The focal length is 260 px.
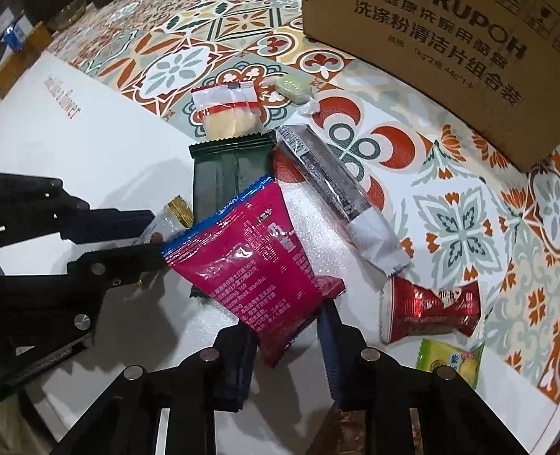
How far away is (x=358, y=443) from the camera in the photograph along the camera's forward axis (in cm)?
7.8

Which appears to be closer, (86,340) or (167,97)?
(86,340)

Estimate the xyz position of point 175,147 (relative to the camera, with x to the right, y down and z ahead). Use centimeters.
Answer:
(-7.5, -5.7, 16.8)

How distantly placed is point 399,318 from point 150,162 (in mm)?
186

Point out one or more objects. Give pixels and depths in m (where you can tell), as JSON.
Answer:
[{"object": "yellow-green sachet", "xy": [453, 362]}, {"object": "clear-wrapped pale cake", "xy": [227, 111]}, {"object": "red pouch", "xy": [431, 313], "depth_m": 0.105}, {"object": "pink packet", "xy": [251, 258], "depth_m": 0.096}, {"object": "dark green packet", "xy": [222, 174], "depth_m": 0.142}, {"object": "grey-wrapped bar", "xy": [327, 182], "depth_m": 0.128}]

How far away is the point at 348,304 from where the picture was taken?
5.03 inches

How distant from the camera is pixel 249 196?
10.5 cm

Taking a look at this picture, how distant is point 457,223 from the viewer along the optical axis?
134mm

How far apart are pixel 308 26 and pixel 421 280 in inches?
8.79

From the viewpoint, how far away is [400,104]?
164 mm

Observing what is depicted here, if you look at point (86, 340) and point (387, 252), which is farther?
point (387, 252)

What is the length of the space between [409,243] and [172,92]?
21.5 cm

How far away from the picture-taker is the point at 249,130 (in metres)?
0.152

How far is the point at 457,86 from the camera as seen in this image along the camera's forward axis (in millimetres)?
134

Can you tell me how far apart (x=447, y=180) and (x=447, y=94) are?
7.2cm

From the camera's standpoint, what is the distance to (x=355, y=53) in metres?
0.177

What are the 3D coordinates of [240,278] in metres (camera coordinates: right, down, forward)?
(-0.015, 0.019, 0.094)

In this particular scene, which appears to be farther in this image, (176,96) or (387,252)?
(176,96)
